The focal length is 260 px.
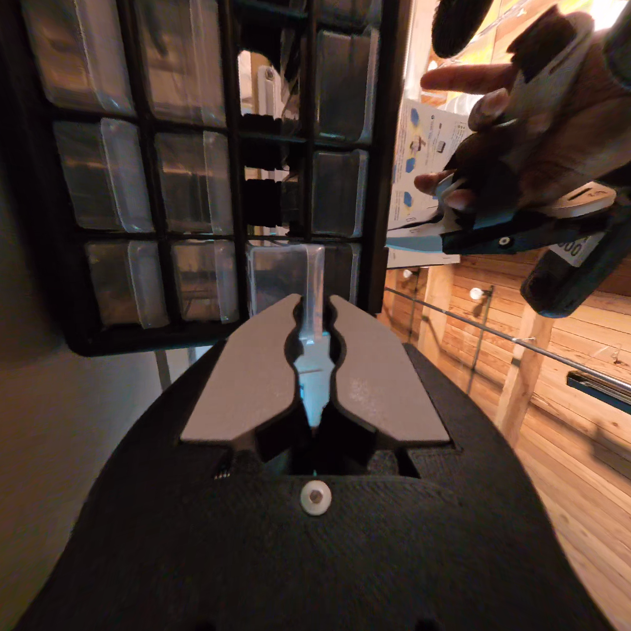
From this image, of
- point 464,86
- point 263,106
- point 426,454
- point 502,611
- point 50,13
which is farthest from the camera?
point 263,106

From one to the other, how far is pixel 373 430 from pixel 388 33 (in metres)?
0.215

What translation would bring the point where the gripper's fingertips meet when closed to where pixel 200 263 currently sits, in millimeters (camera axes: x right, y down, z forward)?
(-74, -25, 27)

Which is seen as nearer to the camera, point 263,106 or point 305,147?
point 305,147

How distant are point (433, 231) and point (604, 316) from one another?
277.0cm

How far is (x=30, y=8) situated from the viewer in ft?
0.388

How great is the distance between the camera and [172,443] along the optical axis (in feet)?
0.206

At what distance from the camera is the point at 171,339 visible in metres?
0.173

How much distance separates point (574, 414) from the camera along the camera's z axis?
224.8cm

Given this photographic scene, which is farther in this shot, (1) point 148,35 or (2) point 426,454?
(1) point 148,35

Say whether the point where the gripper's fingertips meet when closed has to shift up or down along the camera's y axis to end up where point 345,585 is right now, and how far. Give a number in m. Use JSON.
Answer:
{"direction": "down", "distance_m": 0.049}

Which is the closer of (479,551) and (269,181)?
(479,551)

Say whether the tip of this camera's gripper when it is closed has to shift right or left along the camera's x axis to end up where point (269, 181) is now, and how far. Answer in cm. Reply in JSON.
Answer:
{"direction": "left", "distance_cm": 3.9}

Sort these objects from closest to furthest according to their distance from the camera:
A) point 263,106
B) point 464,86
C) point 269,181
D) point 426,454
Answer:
point 426,454, point 464,86, point 269,181, point 263,106

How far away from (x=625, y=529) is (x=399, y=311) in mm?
3199

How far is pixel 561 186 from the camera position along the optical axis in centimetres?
15.4

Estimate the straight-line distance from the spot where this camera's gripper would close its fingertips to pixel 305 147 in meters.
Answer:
0.104

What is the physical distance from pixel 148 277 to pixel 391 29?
0.205 meters

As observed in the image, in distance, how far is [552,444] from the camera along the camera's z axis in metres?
2.428

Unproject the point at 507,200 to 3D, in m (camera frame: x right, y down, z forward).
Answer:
(0.115, -0.069, 0.158)

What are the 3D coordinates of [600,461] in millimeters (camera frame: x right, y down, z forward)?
(2260, 1162, 2101)

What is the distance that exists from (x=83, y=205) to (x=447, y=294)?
12.343 feet

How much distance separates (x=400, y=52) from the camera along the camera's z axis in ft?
0.514

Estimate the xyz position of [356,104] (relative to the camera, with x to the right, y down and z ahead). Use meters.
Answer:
(0.026, -0.133, 0.166)

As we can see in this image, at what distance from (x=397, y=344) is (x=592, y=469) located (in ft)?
10.745

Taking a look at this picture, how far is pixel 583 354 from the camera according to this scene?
84.39 inches

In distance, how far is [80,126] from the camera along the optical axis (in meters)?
0.136
